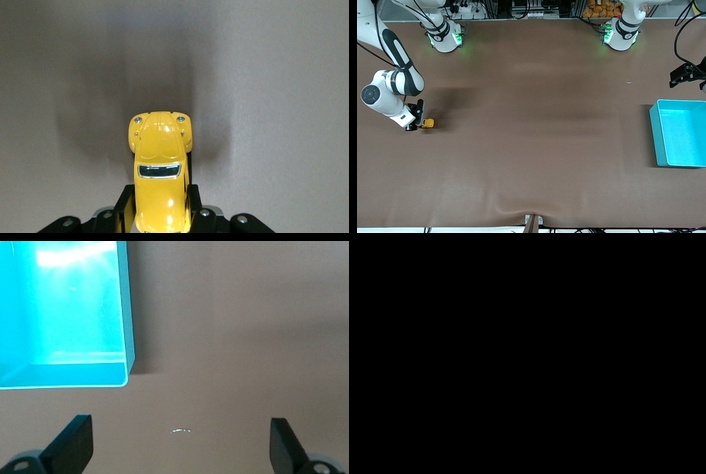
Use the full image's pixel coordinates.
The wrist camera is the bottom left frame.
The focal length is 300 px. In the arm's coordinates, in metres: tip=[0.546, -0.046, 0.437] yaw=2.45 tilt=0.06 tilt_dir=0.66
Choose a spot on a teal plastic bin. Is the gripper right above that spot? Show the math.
Teal plastic bin: pixel (124, 285)
Spot straight below the gripper: (198, 317)
Offset right in the picture ≈ -0.130 m
Offset up in the picture ≈ 0.069 m
Picture right, in the arm's axes = (cos(yaw), sin(yaw)) = (cos(2.45), sin(2.45)) = (-0.770, 0.638)
Picture up, in the arm's axes = (-sin(yaw), cos(yaw)) = (-0.638, -0.770)
Move = offset right × picture right + offset up × picture up = -0.130 × (-0.770, 0.638) + 0.069 × (-0.638, -0.770) = (0.056, -0.136) m
Goal = tip + move = (0.546, -0.046) + (0.056, -0.136) = (0.602, -0.182) m
Distance to move = √(0.056² + (-0.136)²) = 0.147 m
Lined up (within 0.02 m)? 0.147 ≥ 0.02, so no
